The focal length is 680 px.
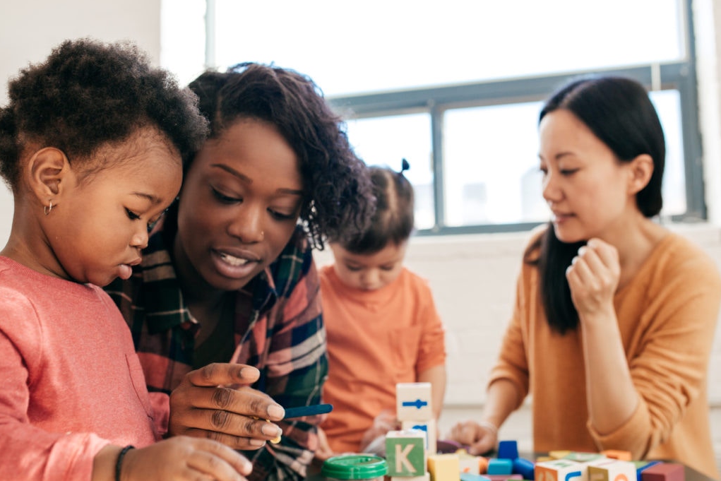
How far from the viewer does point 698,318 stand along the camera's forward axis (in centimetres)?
121

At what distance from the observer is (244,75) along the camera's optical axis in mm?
1007

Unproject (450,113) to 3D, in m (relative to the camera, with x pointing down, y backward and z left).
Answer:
(-0.42, -2.24, -0.30)

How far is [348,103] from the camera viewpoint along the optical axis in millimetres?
2305

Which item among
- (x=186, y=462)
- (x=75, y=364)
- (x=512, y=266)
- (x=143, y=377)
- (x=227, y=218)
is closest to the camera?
(x=186, y=462)

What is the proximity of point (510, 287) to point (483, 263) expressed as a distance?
4.1 inches

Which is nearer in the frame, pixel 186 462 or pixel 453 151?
pixel 186 462

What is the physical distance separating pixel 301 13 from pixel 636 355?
65.8 inches

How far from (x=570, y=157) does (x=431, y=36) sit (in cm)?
109

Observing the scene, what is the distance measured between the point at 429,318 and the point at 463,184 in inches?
29.1

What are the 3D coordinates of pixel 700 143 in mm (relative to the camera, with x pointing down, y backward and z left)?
(-292, -2023, -1018)

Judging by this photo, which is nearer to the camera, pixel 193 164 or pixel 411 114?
pixel 193 164

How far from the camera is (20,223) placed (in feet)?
2.11

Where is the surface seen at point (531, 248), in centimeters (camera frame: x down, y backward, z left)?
(2, -154, -39)

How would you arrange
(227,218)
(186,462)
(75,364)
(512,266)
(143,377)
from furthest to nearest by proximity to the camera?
(512,266) > (227,218) > (143,377) > (75,364) > (186,462)

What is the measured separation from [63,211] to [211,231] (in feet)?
1.02

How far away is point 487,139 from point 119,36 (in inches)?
49.8

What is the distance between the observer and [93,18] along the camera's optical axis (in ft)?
7.39

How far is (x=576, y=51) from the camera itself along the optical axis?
84.1 inches

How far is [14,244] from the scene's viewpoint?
63 cm

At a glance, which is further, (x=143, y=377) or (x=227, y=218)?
(x=227, y=218)

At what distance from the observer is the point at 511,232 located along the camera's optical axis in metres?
2.13

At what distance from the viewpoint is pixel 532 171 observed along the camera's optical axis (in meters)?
2.15
